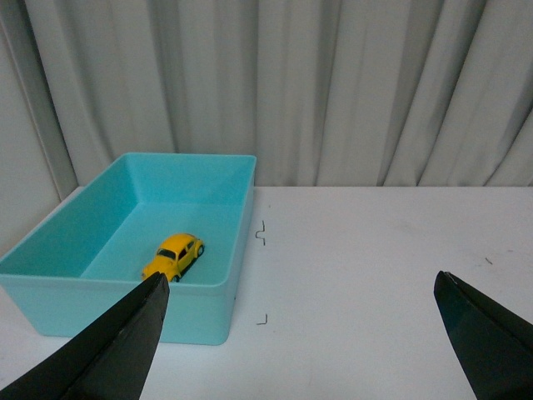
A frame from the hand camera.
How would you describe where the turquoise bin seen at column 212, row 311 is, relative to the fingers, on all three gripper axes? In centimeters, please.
left by 6.1 cm, down by 18.5 cm, forward by 15.4 cm

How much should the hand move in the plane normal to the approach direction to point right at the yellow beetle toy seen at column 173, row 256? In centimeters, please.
left by 12.6 cm, down by 19.8 cm

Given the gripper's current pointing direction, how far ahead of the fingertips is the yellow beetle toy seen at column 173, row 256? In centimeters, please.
about 25.5 cm

